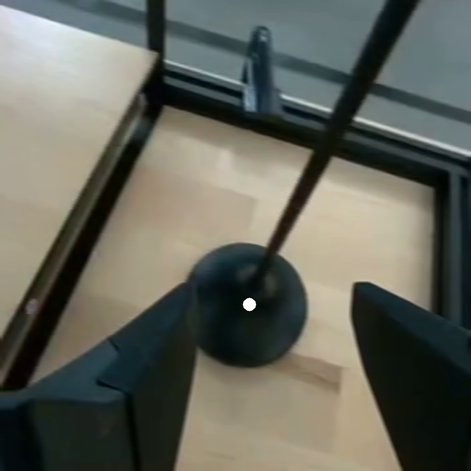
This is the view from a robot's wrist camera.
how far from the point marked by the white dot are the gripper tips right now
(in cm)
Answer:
12
